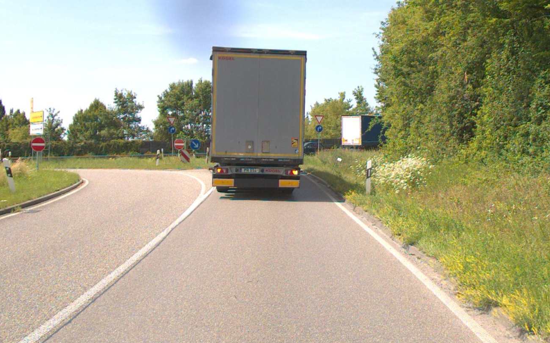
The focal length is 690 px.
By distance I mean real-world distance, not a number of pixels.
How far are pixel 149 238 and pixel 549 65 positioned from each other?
35.1 feet

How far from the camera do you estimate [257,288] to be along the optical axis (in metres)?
7.44

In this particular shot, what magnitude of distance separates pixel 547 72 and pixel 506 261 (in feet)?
34.1

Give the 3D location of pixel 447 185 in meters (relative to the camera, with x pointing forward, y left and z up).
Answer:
(19.10, -4.87, -0.39)

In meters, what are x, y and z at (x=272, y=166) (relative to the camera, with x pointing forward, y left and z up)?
(22.28, 0.07, 0.15)

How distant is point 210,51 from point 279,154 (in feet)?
10.5

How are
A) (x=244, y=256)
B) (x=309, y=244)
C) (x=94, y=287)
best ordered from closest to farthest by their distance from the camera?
(x=94, y=287), (x=244, y=256), (x=309, y=244)

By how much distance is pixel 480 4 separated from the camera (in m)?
18.8

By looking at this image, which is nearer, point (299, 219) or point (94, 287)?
point (94, 287)

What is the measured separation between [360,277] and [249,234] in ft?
14.0

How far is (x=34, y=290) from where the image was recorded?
746 cm

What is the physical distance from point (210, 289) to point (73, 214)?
880 centimetres

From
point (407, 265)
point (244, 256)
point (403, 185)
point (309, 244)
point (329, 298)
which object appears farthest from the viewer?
point (403, 185)

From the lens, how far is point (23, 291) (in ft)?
24.6

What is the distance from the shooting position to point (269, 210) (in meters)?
16.2

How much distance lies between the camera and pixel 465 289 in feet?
21.9

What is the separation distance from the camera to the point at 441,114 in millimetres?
24756

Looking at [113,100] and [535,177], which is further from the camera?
[113,100]

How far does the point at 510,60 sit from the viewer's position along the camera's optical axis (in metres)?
18.2

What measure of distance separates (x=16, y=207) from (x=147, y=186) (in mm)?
8726

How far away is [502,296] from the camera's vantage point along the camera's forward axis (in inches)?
242

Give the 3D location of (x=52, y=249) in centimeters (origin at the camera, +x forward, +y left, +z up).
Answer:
(1037, 325, -109)

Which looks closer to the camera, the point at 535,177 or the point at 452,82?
the point at 535,177
